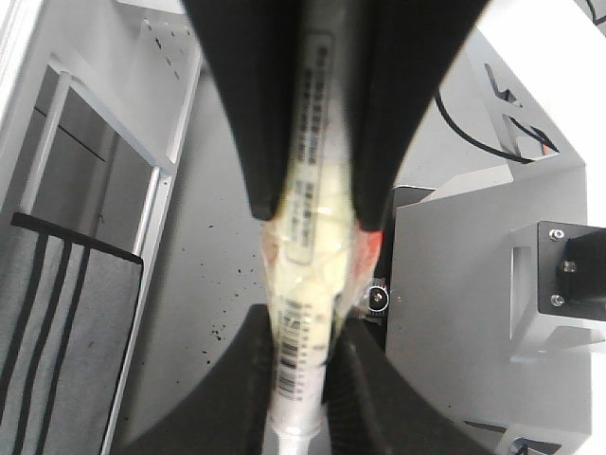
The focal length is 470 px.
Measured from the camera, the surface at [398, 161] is 8.0 centimeters away.
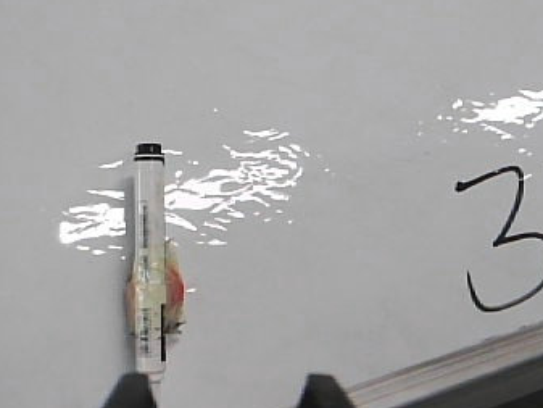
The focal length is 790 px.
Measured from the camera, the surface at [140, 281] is 38.5 centimeters away.
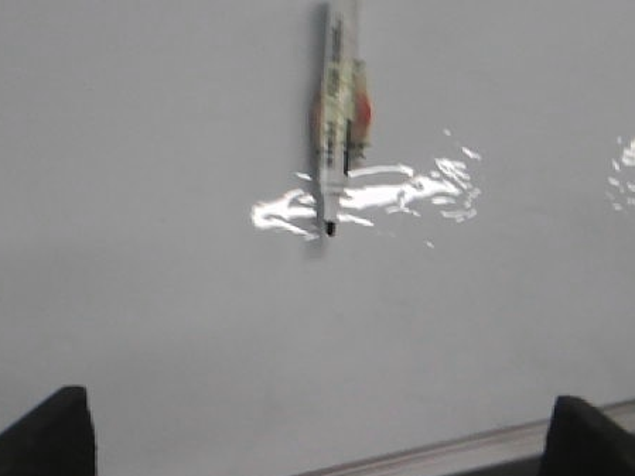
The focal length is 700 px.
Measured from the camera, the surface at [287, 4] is 36.0 centimeters away.
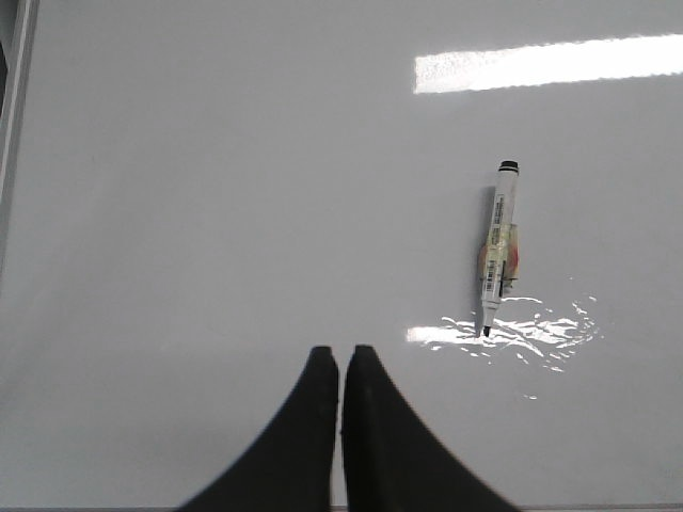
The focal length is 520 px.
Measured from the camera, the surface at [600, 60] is 45.7 centimeters away.
